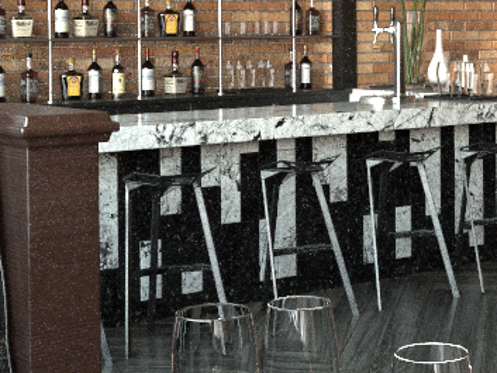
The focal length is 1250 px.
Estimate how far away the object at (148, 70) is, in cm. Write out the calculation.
Opposite edges: (147, 48), (147, 98)
True span: about 30.6 cm
Span in the image = 98 - 48 = 50 px
Distance from the camera = focal length * true span / span in the image = 1250 * 30.6 / 50 = 765.0 cm
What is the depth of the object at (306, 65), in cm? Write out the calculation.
Opposite edges: (305, 44), (305, 90)
True span: about 31.4 cm
Span in the image = 90 - 44 = 46 px
Distance from the camera = focal length * true span / span in the image = 1250 * 31.4 / 46 = 853.3 cm
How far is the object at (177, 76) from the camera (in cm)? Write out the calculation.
Opposite edges: (175, 49), (175, 96)
True span: about 29.5 cm
Span in the image = 96 - 49 = 47 px
Distance from the camera = focal length * true span / span in the image = 1250 * 29.5 / 47 = 784.6 cm
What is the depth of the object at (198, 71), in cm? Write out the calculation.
Opposite edges: (198, 48), (197, 95)
True span: about 30.2 cm
Span in the image = sqrt((198 - 197)^2 + (95 - 48)^2) = 47 px
Distance from the camera = focal length * true span / span in the image = 1250 * 30.2 / 47 = 803.2 cm
